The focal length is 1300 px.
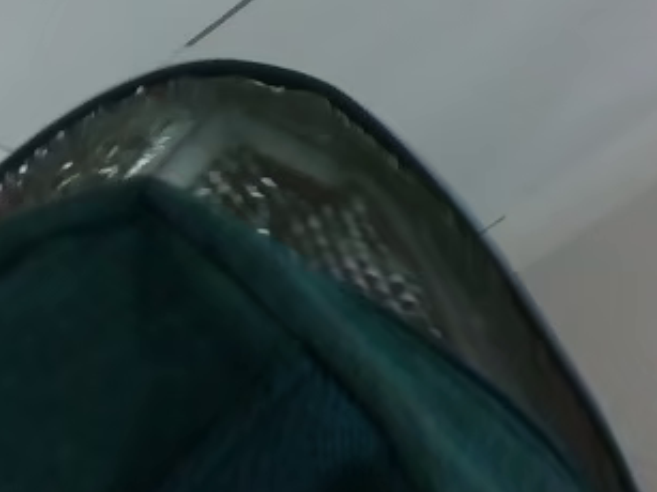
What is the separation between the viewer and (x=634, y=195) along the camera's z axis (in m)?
1.608

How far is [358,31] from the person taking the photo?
746 mm

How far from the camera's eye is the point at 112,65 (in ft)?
2.060

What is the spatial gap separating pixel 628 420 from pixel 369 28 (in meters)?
0.971

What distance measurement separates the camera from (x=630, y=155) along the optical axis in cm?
138.6

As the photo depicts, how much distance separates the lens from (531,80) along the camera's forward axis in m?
0.991

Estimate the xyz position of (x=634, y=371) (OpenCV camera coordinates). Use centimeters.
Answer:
(36.1, 14.7, 160.0)

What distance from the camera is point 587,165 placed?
4.371 feet

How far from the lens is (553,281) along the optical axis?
1628 mm

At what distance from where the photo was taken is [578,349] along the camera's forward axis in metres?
1.618

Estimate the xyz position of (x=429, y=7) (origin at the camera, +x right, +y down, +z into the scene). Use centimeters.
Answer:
(5.9, -14.1, 76.9)

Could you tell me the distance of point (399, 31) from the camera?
776 mm

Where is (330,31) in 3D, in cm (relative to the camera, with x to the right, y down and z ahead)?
(0.1, -12.1, 72.6)
